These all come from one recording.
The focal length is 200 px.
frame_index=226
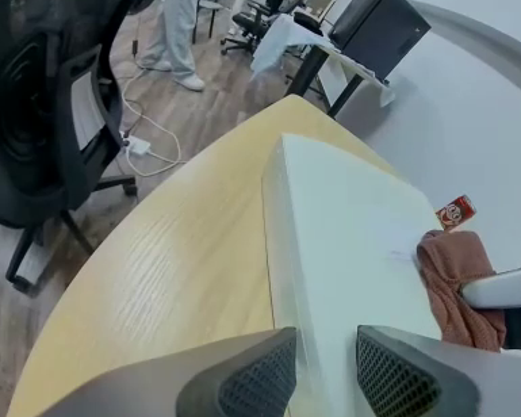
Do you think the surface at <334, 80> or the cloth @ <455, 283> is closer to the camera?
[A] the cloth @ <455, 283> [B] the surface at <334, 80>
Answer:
A
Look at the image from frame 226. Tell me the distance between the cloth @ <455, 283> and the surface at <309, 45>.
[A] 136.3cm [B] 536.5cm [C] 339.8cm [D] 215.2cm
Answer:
A
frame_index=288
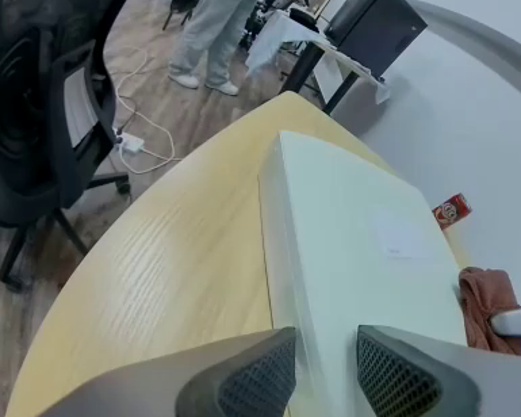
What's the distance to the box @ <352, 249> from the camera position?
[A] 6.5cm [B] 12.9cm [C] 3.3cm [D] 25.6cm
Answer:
B
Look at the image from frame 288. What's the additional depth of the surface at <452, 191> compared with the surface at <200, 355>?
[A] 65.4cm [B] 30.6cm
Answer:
A
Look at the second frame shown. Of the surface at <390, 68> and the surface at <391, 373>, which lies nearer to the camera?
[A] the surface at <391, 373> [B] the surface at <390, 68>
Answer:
A
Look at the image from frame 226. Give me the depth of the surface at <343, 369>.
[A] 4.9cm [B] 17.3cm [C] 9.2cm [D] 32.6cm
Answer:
C
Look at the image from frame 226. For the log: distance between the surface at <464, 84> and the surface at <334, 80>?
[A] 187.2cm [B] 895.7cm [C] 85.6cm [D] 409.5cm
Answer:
A
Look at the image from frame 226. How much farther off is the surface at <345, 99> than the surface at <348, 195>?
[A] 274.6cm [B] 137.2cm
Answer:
B
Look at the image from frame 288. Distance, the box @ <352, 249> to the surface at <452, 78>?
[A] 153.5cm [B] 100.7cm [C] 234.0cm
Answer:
A
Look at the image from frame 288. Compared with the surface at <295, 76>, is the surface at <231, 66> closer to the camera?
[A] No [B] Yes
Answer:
A
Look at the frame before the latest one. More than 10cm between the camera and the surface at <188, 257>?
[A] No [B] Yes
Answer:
B
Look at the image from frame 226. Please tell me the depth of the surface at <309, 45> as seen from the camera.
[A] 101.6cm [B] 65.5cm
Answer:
A
